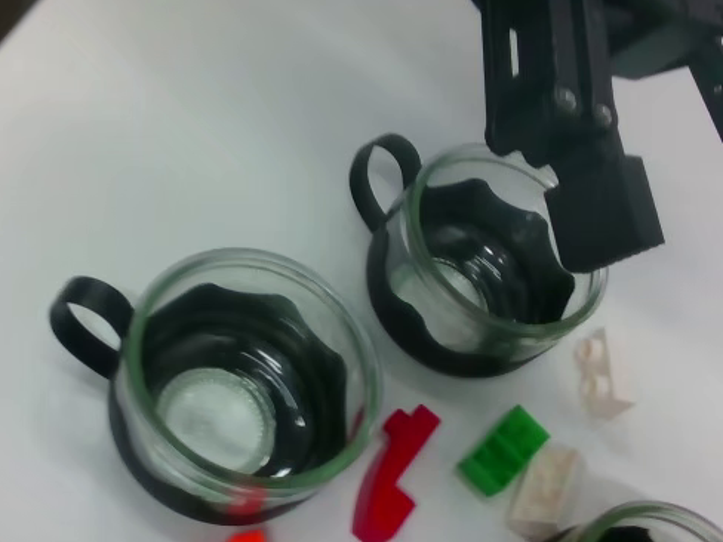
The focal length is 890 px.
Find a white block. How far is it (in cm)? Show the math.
Pixel: (547, 492)
Edges: (520, 481), (572, 503)
Apparent span = √((572 - 520)² + (503 - 481)²) = 56 px
True span ≈ 2.1 cm
Depth = focal length · true span / apparent span = 890 · 2.1 / 56 = 33.4 cm
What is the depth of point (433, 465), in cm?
31.1
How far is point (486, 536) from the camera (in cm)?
30.5
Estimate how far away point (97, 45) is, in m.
0.350
